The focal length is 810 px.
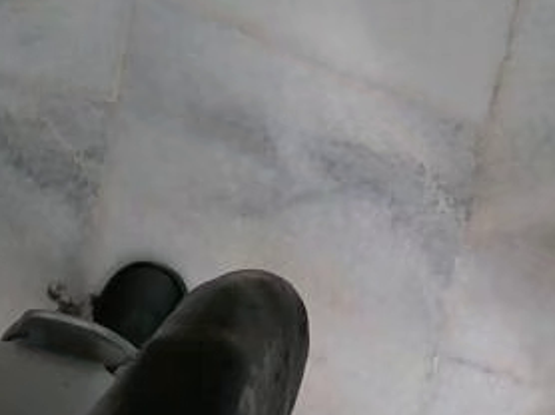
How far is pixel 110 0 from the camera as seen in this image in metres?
0.64

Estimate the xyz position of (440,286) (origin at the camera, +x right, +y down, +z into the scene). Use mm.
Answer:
(131, 64, 641)

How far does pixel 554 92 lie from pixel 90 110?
361 millimetres

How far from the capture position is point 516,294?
0.64 meters

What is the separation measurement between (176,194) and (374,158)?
155 mm

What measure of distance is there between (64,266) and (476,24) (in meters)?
0.37

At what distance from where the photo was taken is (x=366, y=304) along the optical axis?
2.103ft

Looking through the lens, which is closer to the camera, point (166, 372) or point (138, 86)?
point (166, 372)

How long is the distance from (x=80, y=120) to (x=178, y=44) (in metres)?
0.09

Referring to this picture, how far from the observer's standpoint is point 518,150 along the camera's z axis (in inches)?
25.22

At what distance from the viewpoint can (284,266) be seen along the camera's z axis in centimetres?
63.9

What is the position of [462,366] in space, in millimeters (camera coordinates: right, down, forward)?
(151, 130, 644)

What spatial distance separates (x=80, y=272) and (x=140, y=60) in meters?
0.17

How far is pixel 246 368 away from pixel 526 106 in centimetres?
60.8

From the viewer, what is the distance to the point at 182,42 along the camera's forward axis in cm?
63.5

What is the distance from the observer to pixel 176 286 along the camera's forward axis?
0.63 meters

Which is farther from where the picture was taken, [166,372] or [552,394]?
[552,394]

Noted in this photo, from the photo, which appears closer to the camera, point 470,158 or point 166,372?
point 166,372

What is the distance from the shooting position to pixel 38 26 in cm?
63.5

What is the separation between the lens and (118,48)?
0.64 metres

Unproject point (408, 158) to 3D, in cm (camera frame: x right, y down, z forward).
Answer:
(10.4, -3.9, 63.9)
